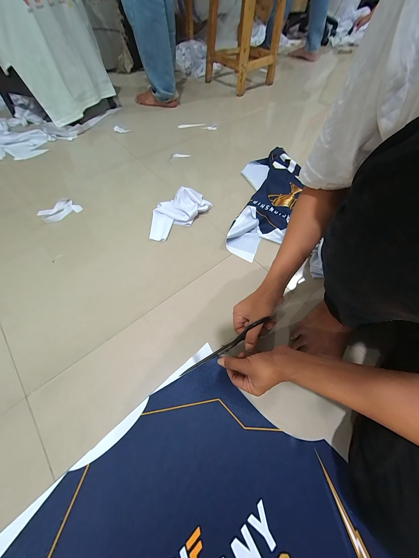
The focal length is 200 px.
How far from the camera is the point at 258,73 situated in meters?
1.20

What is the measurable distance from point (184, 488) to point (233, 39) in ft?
9.68

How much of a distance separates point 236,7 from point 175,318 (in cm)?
260.0

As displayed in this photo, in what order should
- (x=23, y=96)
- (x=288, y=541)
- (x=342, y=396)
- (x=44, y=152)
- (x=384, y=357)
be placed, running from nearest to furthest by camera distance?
(x=342, y=396) → (x=288, y=541) → (x=384, y=357) → (x=44, y=152) → (x=23, y=96)

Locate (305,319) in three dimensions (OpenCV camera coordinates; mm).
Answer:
(226, 97, 473)

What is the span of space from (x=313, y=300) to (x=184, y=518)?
489mm

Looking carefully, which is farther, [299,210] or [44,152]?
[44,152]

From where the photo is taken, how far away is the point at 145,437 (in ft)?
1.22

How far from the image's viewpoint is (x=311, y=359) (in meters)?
0.33

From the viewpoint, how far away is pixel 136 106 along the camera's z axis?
3.350 ft

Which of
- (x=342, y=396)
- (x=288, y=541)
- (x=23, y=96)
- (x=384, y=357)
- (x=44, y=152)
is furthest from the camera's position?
(x=23, y=96)

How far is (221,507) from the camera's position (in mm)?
328

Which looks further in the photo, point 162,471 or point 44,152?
point 44,152

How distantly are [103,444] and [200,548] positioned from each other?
21.5 centimetres

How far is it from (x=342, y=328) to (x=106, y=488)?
519 mm

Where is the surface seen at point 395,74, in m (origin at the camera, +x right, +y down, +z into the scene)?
(0.170, -0.188, 0.184)

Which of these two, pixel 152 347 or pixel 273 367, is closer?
pixel 273 367

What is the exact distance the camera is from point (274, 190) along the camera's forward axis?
2.413ft

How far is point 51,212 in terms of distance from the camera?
2.036ft

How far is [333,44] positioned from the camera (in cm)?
173.1

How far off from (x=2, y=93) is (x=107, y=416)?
4.431ft

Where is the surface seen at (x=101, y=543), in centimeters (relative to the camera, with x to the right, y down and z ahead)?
(-16.3, 39.9, 30.3)

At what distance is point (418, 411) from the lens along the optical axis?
8.90 inches
